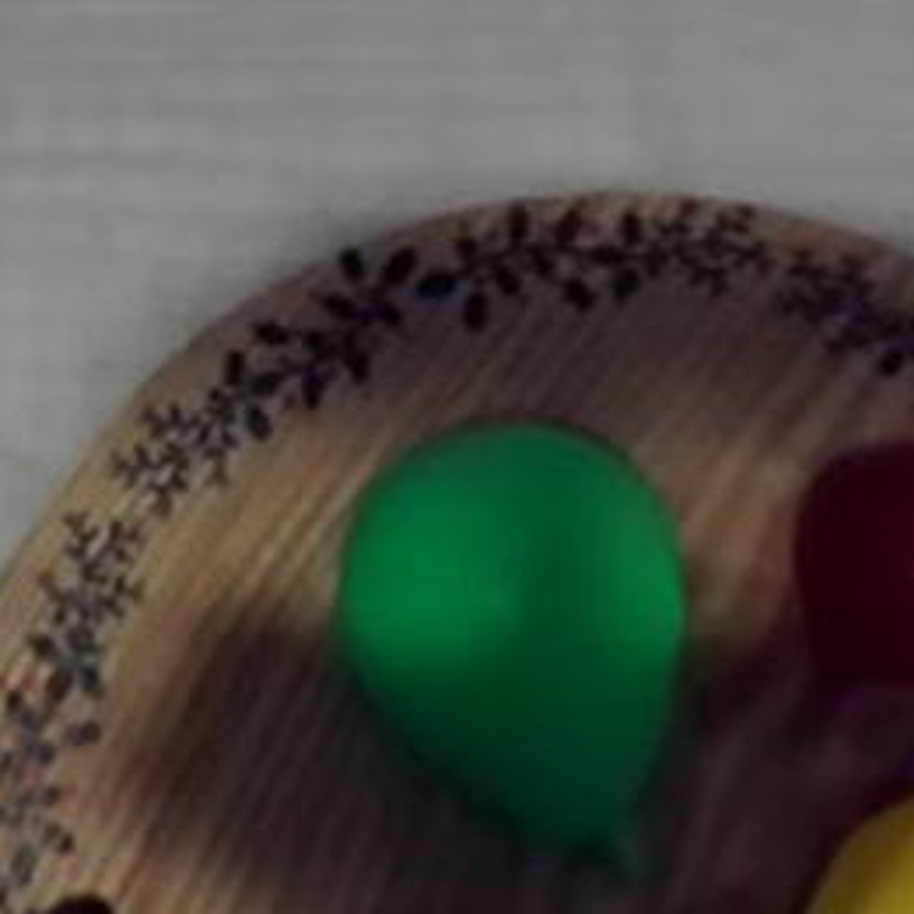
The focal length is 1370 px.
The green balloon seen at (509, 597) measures 5.9 centimetres across.
